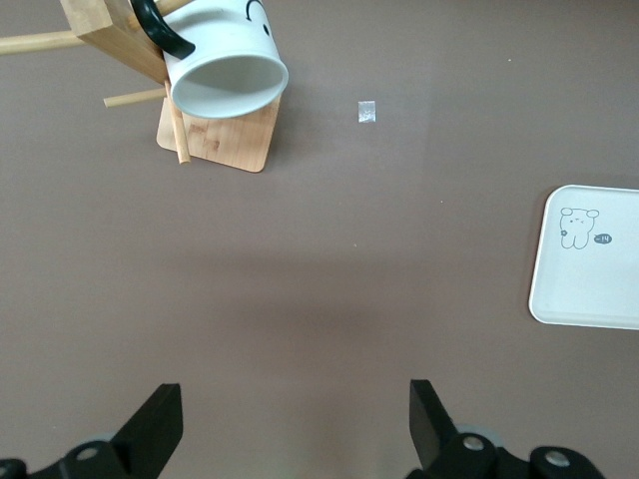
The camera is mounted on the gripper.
What would the camera-frame (x right, y down, z forward) coordinates of the thin black loop handle be, in centimetres, if you shifted the origin to the gripper's fingertips?
[-9.6, -20.1, 8.9]
Suppose the camera sits at the origin with axes x right, y down, z forward. Where, in centimetres, is the cup?
[-8.7, -15.7, 34.8]
